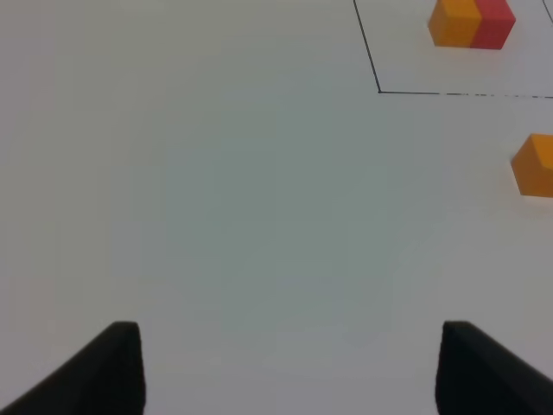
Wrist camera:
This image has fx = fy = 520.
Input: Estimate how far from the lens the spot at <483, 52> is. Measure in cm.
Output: Depth: 59.1 cm.
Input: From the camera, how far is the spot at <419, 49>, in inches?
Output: Maybe 22.8 in.
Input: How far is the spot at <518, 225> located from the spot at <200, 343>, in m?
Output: The distance is about 0.279 m.
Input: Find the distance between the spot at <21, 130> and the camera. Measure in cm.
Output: I'd say 44.6 cm.
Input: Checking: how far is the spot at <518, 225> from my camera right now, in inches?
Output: Its depth is about 17.4 in.
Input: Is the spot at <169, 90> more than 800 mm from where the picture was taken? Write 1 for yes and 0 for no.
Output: 0
